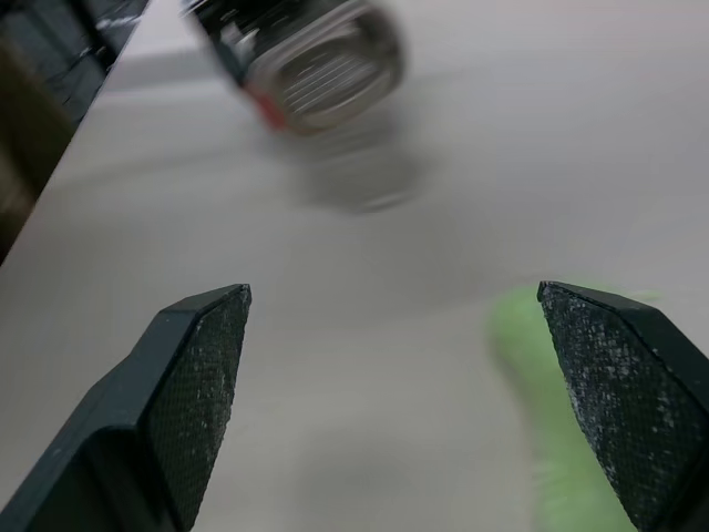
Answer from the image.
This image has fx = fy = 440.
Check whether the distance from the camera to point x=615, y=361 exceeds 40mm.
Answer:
Yes
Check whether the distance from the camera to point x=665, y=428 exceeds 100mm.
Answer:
No
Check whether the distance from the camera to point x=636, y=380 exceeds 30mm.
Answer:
Yes
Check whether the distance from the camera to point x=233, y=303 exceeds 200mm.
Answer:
No
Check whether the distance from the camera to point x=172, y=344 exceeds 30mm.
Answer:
Yes
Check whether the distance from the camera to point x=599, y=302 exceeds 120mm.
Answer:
No
